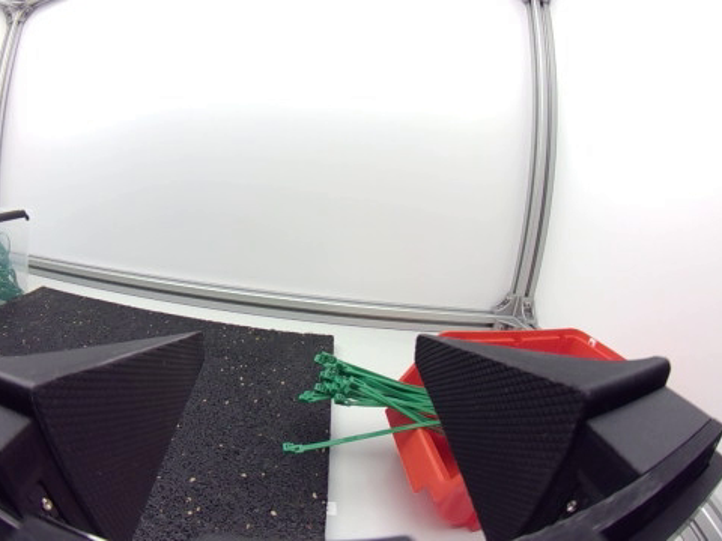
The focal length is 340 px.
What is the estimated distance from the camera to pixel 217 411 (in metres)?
0.31

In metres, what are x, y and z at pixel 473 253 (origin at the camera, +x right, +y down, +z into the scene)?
(0.219, -0.032, 0.641)

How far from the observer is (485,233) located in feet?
2.08

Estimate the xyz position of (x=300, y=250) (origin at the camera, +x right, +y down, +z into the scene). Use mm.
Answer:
(-111, -37, 620)

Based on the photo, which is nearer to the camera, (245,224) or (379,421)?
(379,421)

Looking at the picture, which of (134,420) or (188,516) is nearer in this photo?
(134,420)

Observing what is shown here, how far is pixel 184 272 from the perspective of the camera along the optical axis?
61.6cm

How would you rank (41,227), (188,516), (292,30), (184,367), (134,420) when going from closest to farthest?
(134,420) < (184,367) < (188,516) < (292,30) < (41,227)

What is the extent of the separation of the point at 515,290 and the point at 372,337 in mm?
306

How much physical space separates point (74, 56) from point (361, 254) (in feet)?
2.70

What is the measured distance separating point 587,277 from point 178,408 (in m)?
0.57

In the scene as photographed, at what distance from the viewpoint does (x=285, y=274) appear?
630 millimetres

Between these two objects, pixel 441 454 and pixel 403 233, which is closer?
pixel 441 454

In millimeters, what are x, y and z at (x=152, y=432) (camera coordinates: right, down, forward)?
(-48, 40, 64)

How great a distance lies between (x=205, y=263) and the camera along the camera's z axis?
2.017 feet

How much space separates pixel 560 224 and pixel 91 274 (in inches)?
36.98

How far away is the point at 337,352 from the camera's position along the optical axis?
505 mm

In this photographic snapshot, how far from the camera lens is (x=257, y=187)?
58.6 cm

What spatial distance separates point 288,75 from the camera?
0.54 m

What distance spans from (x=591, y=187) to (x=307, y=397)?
1.696 ft

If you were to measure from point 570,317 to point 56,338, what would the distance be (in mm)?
797

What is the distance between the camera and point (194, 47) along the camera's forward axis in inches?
19.75

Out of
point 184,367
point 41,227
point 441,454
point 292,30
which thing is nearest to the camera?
point 184,367
